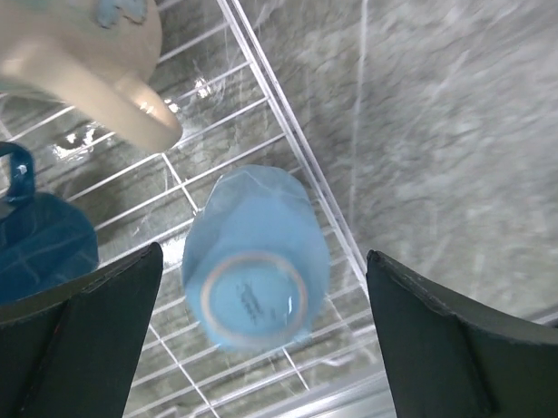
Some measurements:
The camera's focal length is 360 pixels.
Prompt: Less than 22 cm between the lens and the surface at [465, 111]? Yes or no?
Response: no

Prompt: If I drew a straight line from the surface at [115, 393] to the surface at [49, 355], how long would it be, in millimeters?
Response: approximately 40 mm

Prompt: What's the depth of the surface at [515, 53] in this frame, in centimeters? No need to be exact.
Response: approximately 28 cm

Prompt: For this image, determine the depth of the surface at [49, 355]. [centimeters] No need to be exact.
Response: approximately 8 cm

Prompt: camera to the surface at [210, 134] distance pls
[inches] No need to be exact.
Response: approximately 11 in

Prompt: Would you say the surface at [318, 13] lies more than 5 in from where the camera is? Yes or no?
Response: yes

